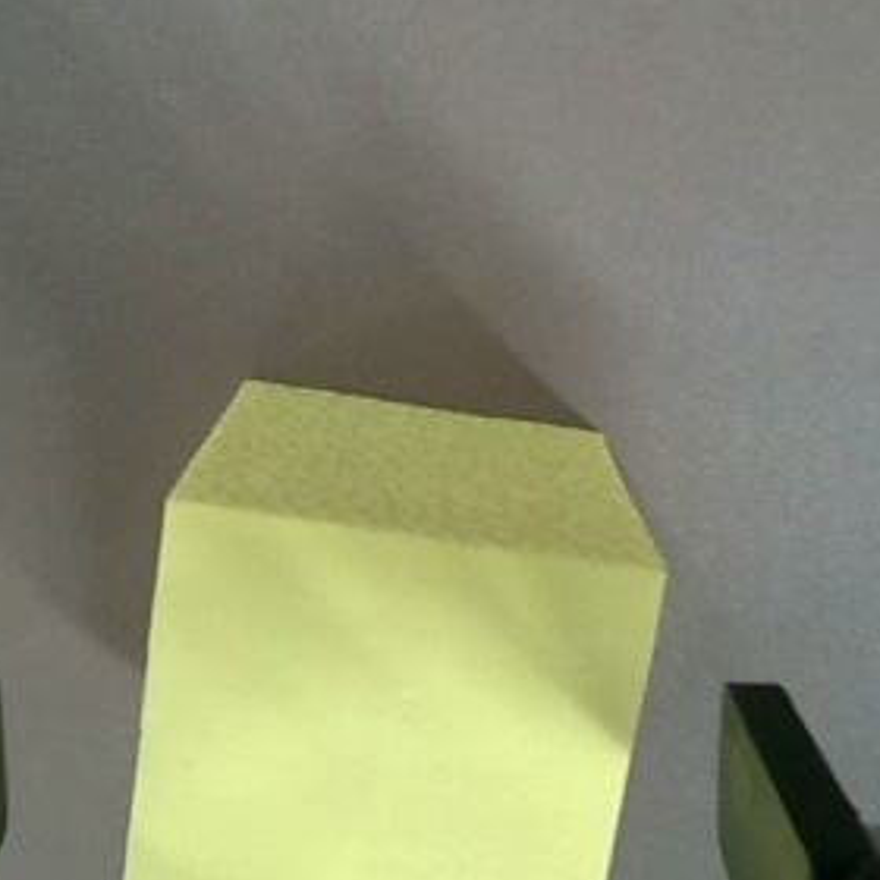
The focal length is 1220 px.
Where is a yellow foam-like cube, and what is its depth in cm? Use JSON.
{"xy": [410, 598], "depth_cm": 14.6}
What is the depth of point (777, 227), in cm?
19.9
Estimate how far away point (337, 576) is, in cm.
14.6
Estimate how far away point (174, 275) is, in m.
0.200
